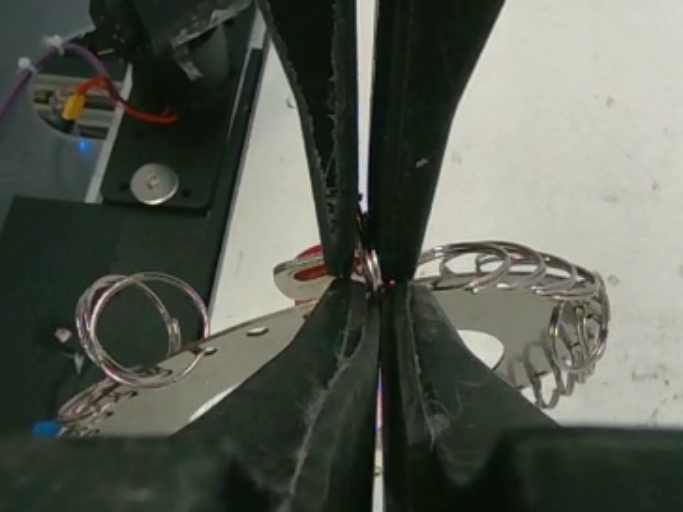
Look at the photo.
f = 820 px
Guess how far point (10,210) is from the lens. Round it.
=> Looks like 52 cm.
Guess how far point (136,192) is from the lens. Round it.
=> Looks like 52 cm.
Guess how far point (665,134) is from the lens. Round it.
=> Looks like 54 cm.
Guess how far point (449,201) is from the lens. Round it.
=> Looks like 52 cm.
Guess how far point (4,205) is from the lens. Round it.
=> Looks like 52 cm.
